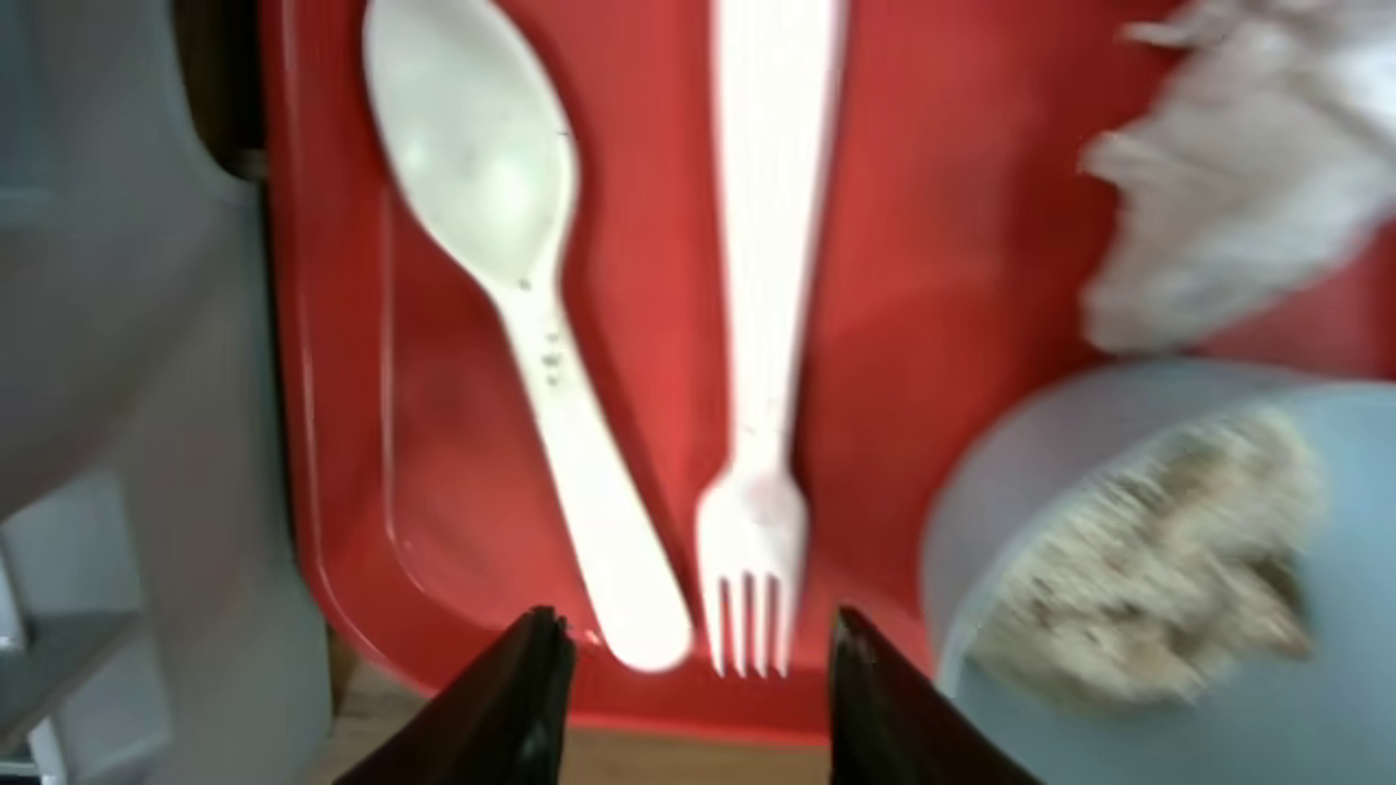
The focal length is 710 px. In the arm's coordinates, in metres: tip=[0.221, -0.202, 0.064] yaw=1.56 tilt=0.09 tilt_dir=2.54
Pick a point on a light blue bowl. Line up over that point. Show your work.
Light blue bowl: at (982, 524)
Going straight down, the gripper lands at: (679, 425)
Gap right in the image ≈ 0.061 m
Gap up in the image ≈ -0.012 m
Image right, in the arm's axes = (cos(yaw), sin(yaw)) = (cos(1.56), sin(1.56)) = (0.011, 1.000)
Image up, in the arm's axes = (-sin(yaw), cos(yaw)) = (-1.000, 0.011)
Move = gap right × image right + gap up × image up = 0.061 × (0.011, 1.000) + (-0.012) × (-1.000, 0.011) = (0.013, 0.061) m
Target = tip + move = (0.221, -0.202) + (0.013, 0.061) = (0.234, -0.141) m
Length of the move = √(0.013² + 0.061²) = 0.062 m
Lined up to begin with (within 0.02 m)? 0.062 ≥ 0.02, so no
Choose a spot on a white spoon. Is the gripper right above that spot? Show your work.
White spoon: at (513, 286)
Going straight down, the gripper lands at: (679, 425)
Gap right in the image ≈ -0.034 m
Gap up in the image ≈ 0.033 m
Image right, in the arm's axes = (cos(yaw), sin(yaw)) = (cos(1.56), sin(1.56)) = (0.011, 1.000)
Image up, in the arm's axes = (-sin(yaw), cos(yaw)) = (-1.000, 0.011)
Move = gap right × image right + gap up × image up = -0.034 × (0.011, 1.000) + 0.033 × (-1.000, 0.011) = (-0.033, -0.034) m
Target = tip + move = (0.221, -0.202) + (-0.033, -0.034) = (0.188, -0.236) m
Length of the move = √((-0.033)² + (-0.034)²) = 0.047 m
Lined up (within 0.02 m)? 0.047 ≥ 0.02, so no
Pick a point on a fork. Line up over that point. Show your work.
Fork: at (764, 286)
Going straight down, the gripper lands at: (679, 425)
Gap right in the image ≈ 0.018 m
Gap up in the image ≈ 0.032 m
Image right, in the arm's axes = (cos(yaw), sin(yaw)) = (cos(1.56), sin(1.56)) = (0.011, 1.000)
Image up, in the arm's axes = (-sin(yaw), cos(yaw)) = (-1.000, 0.011)
Move = gap right × image right + gap up × image up = 0.018 × (0.011, 1.000) + 0.032 × (-1.000, 0.011) = (-0.032, 0.018) m
Target = tip + move = (0.221, -0.202) + (-0.032, 0.018) = (0.189, -0.184) m
Length of the move = √((-0.032)² + 0.018²) = 0.037 m
Lined up to begin with (within 0.02 m)? 0.037 ≥ 0.02, so no
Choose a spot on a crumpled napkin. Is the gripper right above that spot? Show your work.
Crumpled napkin: at (1266, 199)
Going straight down, the gripper lands at: (679, 425)
Gap right in the image ≈ 0.104 m
Gap up in the image ≈ 0.053 m
Image right, in the arm's axes = (cos(yaw), sin(yaw)) = (cos(1.56), sin(1.56)) = (0.011, 1.000)
Image up, in the arm's axes = (-sin(yaw), cos(yaw)) = (-1.000, 0.011)
Move = gap right × image right + gap up × image up = 0.104 × (0.011, 1.000) + 0.053 × (-1.000, 0.011) = (-0.052, 0.105) m
Target = tip + move = (0.221, -0.202) + (-0.052, 0.105) = (0.169, -0.097) m
Length of the move = √((-0.052)² + 0.105²) = 0.117 m
Lined up (within 0.02 m)? 0.117 ≥ 0.02, so no
